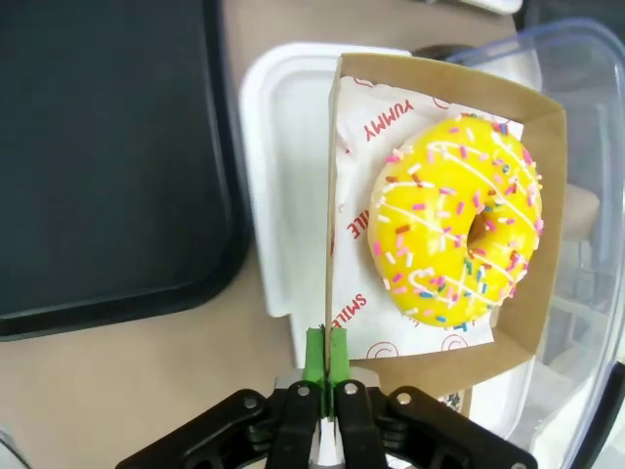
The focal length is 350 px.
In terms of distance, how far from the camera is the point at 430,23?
0.838 feet

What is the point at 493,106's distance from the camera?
0.14 metres

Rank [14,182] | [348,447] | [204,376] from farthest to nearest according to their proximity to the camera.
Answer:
1. [204,376]
2. [14,182]
3. [348,447]

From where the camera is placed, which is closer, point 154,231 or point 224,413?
point 224,413

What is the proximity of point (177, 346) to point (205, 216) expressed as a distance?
3.80 inches

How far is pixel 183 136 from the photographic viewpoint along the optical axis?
211mm

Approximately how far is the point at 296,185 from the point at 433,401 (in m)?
0.17

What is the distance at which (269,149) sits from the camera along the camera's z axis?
0.21 meters

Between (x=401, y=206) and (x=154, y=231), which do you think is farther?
(x=154, y=231)

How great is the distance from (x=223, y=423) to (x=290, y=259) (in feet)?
0.50

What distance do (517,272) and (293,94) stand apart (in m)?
0.17

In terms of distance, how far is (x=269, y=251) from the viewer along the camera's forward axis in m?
0.22

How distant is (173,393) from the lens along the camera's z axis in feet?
0.79

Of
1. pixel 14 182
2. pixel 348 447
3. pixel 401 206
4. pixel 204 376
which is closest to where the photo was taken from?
pixel 348 447

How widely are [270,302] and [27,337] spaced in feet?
0.62

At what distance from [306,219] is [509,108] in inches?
5.69

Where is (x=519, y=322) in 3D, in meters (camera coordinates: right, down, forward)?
(0.119, 0.047, 0.176)

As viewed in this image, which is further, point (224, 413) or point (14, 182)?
point (14, 182)

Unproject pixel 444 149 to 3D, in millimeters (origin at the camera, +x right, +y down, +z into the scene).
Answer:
(47, -33, 118)

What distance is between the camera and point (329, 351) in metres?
0.12

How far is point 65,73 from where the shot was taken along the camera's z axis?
0.577 ft

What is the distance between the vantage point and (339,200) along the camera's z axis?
14.1 cm

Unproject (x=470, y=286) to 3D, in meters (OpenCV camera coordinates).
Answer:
(0.062, 0.018, 0.130)
